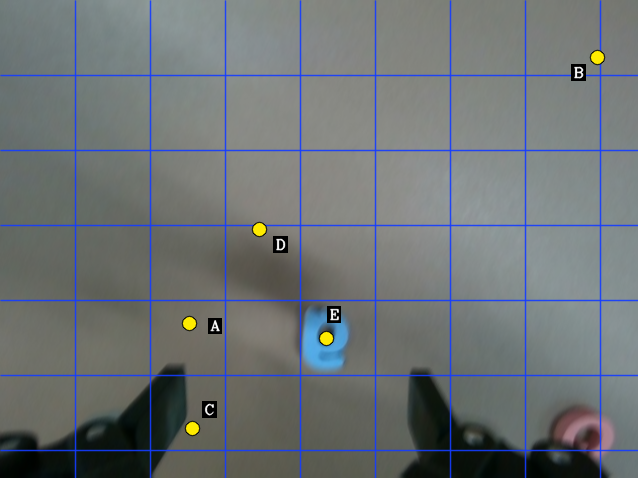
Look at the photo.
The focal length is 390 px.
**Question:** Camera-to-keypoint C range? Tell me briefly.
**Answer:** 8.8 in.

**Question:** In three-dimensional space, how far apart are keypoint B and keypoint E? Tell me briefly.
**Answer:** Close to 7.8 in.

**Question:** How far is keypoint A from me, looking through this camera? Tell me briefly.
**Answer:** Looks like 8.2 in.

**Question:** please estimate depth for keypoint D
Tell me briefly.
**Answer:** I'd estimate 7.9 in.

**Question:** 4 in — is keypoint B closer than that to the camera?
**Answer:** No.

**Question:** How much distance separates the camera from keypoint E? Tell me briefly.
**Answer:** Roughly 8.5 in.

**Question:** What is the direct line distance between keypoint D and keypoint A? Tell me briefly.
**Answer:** roughly 2.5 in

